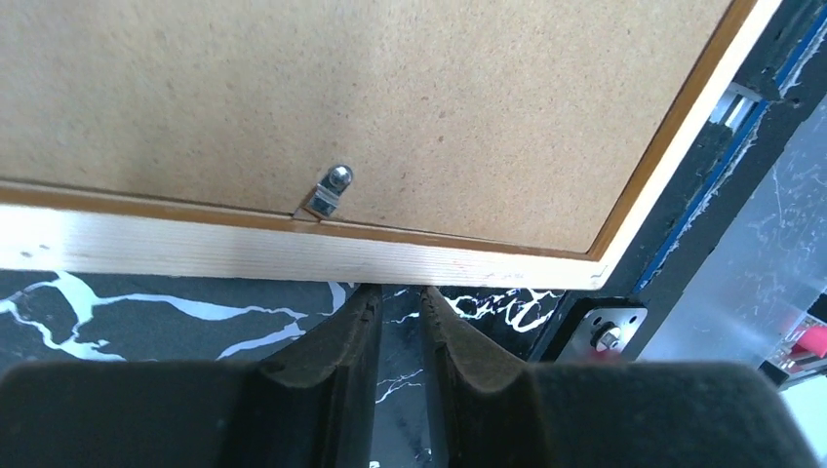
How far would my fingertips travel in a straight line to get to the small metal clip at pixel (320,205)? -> Measured at the fingertips, my distance to the small metal clip at pixel (320,205) is 4.6 cm.
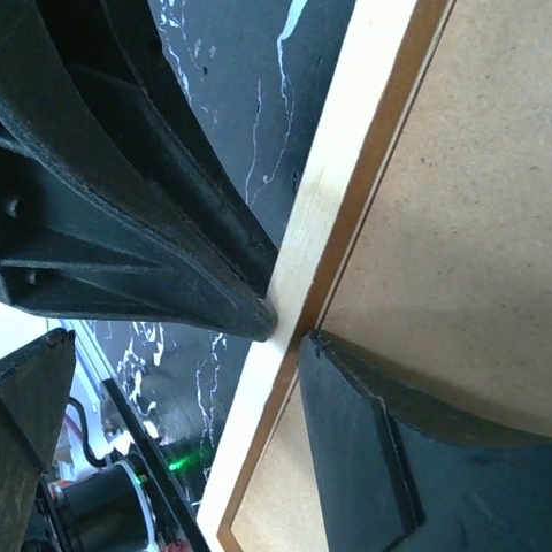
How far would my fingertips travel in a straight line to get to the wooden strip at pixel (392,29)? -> Measured at the fingertips, my distance to the wooden strip at pixel (392,29) is 9.6 cm.
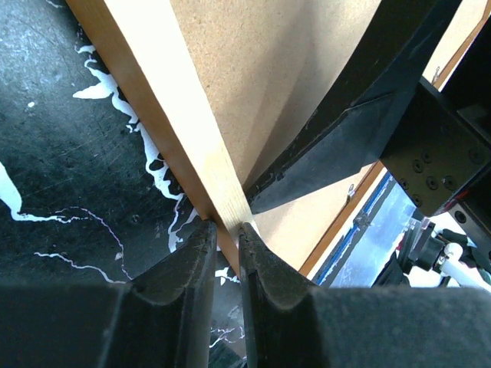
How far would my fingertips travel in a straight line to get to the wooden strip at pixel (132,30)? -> Measured at the fingertips, my distance to the wooden strip at pixel (132,30) is 9.4 cm.
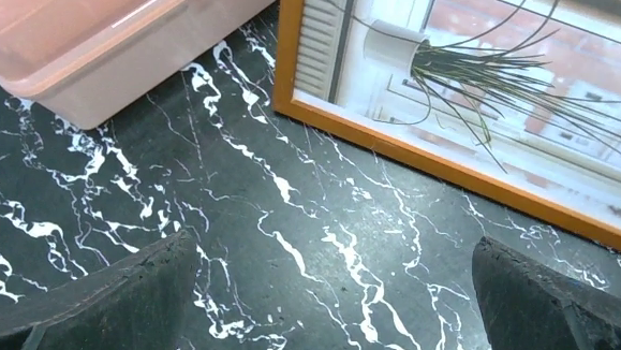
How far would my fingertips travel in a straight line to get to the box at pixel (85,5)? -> Measured at the fingertips, my distance to the box at pixel (85,5) is 33.1 cm.
